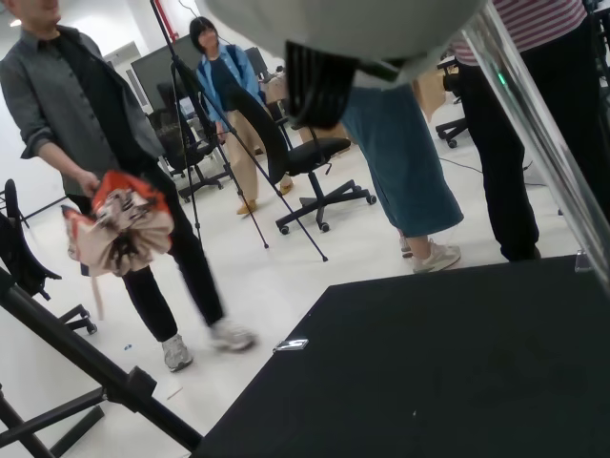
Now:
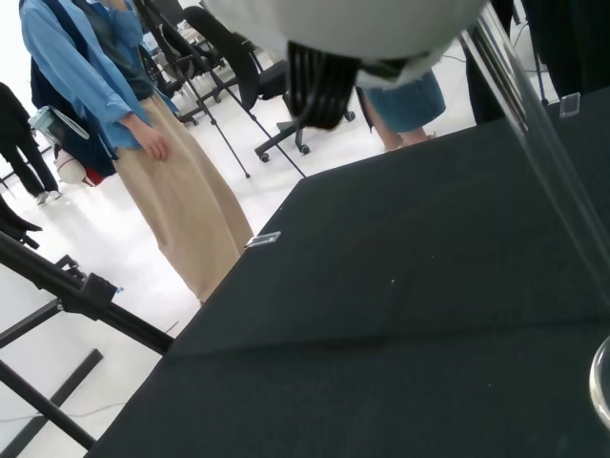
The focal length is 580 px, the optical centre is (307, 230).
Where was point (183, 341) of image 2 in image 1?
[211, 441]
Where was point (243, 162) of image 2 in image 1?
[263, 232]
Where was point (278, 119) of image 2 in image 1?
[302, 195]
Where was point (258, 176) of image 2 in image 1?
[277, 248]
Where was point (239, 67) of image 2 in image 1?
[270, 142]
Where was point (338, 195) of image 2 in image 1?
[365, 310]
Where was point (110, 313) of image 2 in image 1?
[150, 408]
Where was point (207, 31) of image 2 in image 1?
[245, 108]
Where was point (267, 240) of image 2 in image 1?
[295, 346]
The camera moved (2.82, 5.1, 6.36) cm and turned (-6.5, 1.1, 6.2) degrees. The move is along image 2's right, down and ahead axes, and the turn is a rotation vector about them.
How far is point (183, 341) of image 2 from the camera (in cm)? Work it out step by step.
Match in image 1: (211, 441)
Lens distortion: small
Corrected for the turn = (211, 441) rotated by (6.5, -1.1, -6.2) degrees = (222, 379)
Parallax in x = 222 - 183 = 39 px
Pixels from centre = 222 - 307 = -85 px
Depth = (focal length * move right - pixels from centre * move ahead) / parallax = (580 * 2.82 - (-85) * 6.36) / 39 = (1635.6 - (-540.6)) / 39 = 2176.2 / 39 = 55.8 cm
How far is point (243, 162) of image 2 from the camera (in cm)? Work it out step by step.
Match in image 1: (263, 232)
Lens distortion: small
Corrected for the turn = (263, 232) rotated by (6.5, -1.1, -6.2) degrees = (248, 171)
Parallax in y = 171 - 162 = 9 px, too small to triangulate
Depth by eye: about 383.8 cm
